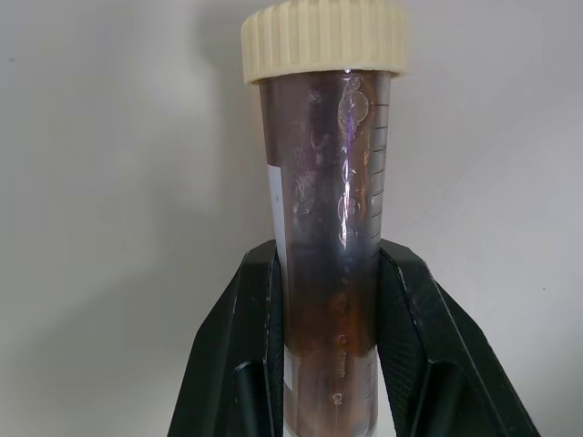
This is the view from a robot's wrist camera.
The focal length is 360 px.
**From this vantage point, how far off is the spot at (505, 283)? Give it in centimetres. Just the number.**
11.3

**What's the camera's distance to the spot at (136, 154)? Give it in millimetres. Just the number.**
94

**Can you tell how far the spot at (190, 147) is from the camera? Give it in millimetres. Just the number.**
94

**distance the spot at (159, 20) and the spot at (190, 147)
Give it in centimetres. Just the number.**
3.1

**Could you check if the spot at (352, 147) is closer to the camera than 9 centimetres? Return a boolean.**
true

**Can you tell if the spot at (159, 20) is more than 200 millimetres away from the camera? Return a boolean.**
false

